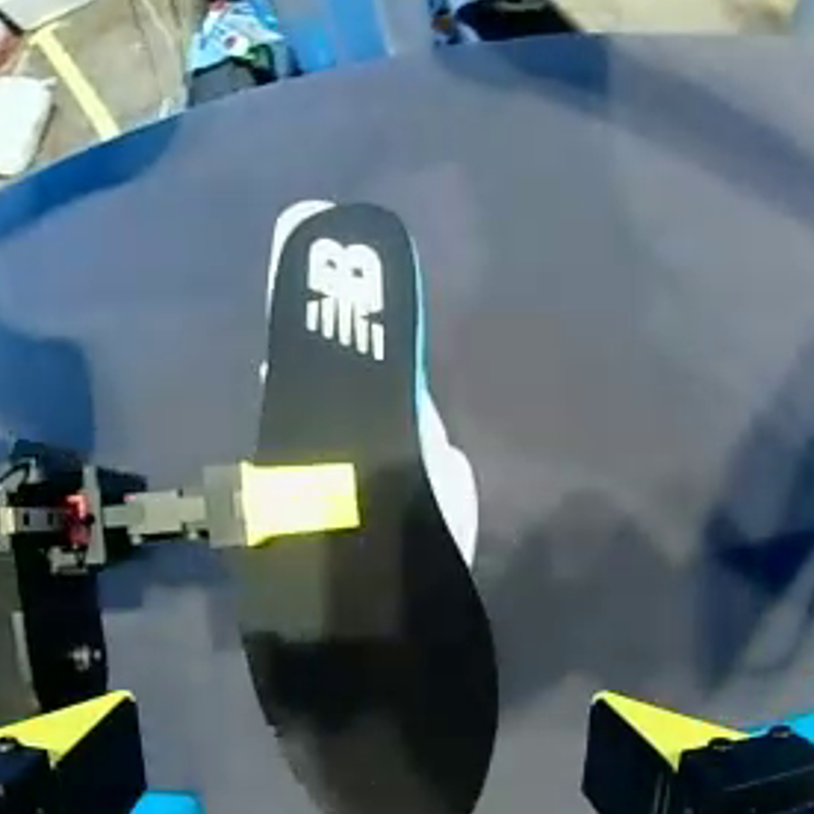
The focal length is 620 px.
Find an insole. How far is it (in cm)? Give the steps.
Position in the image: (361, 623)
Endpoints: (243, 553), (440, 514)
Apparent size = sqrt((440 - 243)^2 + (553 - 514)^2) = 201 px
Real size: about 7.0 cm
Distance from the camera = focal length * real size / apparent size = 620 * 7.0 / 201 = 21.6 cm
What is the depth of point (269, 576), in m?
0.22
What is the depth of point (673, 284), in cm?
43.7
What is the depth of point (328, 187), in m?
0.50
